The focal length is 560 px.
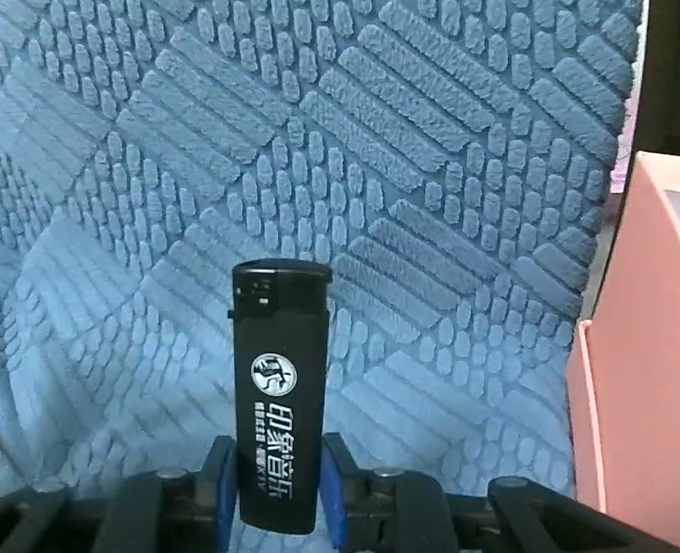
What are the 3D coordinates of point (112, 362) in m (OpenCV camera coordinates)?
(-0.122, 0.045, 0.279)

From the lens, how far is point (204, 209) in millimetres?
268

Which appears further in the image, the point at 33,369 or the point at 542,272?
the point at 33,369

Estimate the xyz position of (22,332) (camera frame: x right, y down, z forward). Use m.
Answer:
(-0.188, 0.031, 0.290)

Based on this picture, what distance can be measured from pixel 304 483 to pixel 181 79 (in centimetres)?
18.6

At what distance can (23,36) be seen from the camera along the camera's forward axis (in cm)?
22.1

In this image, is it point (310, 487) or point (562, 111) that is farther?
point (562, 111)

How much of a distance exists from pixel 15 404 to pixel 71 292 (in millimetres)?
77

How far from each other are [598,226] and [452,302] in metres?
0.079

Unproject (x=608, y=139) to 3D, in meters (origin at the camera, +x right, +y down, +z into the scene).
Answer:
(0.108, -0.055, 0.200)

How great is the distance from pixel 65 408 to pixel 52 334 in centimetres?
5.8

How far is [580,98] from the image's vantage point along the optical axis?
19.3 centimetres

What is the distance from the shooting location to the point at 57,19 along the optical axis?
21.4cm

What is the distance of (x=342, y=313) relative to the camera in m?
0.281

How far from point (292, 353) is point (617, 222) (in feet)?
0.560

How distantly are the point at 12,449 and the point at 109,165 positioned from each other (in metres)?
0.153

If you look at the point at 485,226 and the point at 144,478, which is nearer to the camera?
the point at 144,478

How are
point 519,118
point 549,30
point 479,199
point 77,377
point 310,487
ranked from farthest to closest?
point 77,377
point 479,199
point 519,118
point 549,30
point 310,487

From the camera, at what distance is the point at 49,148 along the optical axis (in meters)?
0.260

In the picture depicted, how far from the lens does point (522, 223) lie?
23.6 centimetres

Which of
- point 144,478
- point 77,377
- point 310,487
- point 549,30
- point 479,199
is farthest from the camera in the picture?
point 77,377

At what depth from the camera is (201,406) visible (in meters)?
0.255

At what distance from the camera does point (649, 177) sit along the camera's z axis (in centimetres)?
16.6
